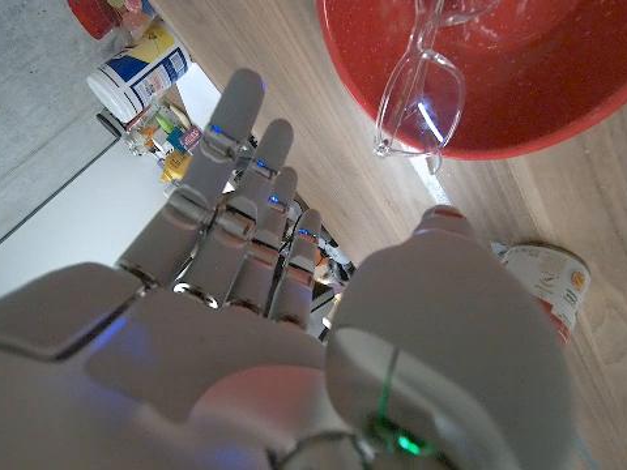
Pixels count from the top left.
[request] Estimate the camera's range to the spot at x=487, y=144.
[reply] 19.3cm
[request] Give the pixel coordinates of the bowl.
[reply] x=561, y=78
